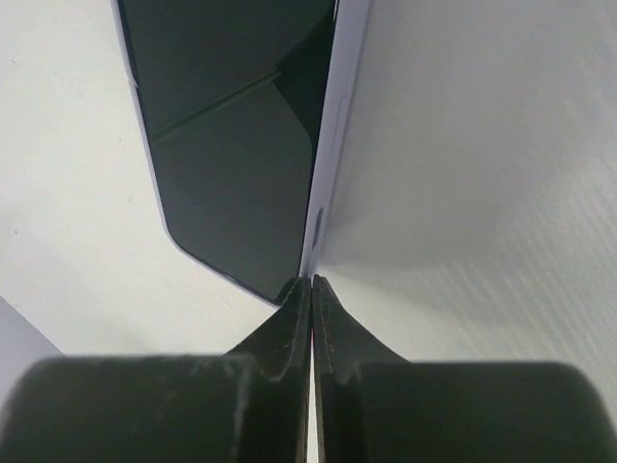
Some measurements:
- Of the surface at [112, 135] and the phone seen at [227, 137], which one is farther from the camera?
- The surface at [112, 135].
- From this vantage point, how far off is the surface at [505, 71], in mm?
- 86 millimetres.
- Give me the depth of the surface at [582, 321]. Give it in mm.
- 114 millimetres.
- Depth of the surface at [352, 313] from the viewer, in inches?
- 6.8 inches.
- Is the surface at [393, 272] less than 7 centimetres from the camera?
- No.
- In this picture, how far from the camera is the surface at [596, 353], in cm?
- 11.8 centimetres.
